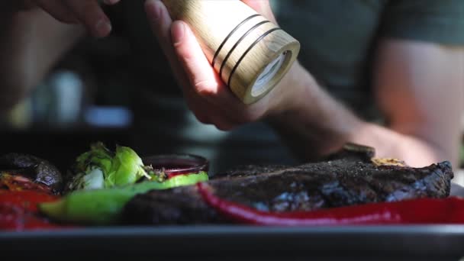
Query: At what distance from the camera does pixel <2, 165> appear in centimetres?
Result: 72.2 centimetres
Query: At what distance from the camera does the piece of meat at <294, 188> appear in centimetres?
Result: 62.8 centimetres
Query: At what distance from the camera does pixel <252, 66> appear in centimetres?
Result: 70.5 centimetres
